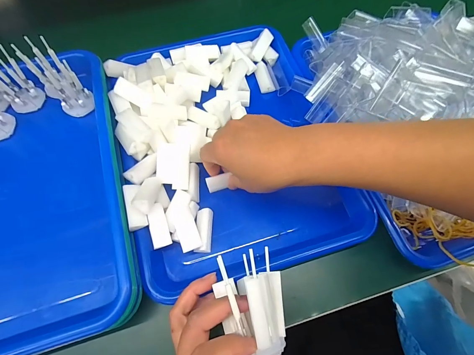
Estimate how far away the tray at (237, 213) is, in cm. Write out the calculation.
Edges: (206, 36), (279, 268)
Physical span ≈ 30.6 cm
Apparent span = √((279 − 206)² + (268 − 36)²) = 243 px
Focal length ≈ 270 px
Distance = focal length × physical span ÷ apparent span = 270 × 30.6 ÷ 243 = 34.0 cm
